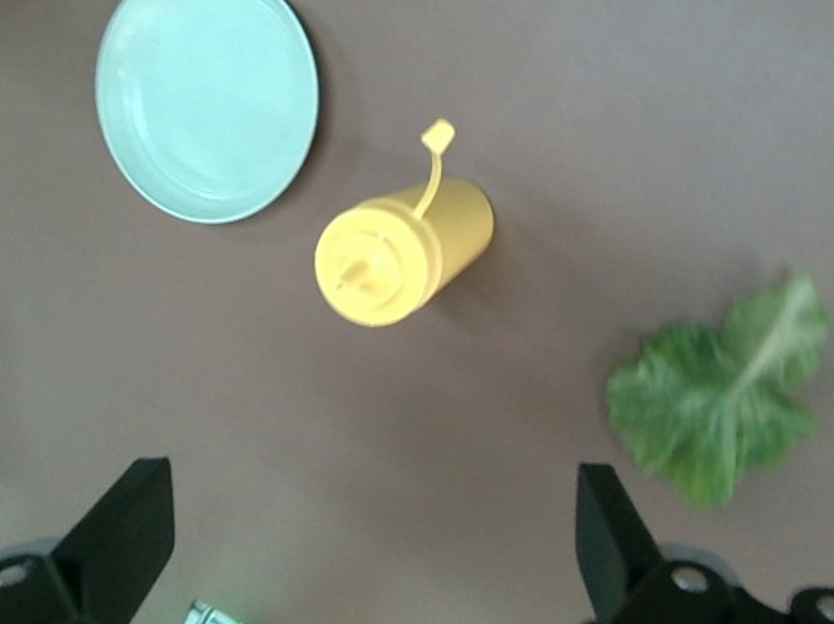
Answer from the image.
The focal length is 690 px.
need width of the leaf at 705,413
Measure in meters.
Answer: 0.106 meters.
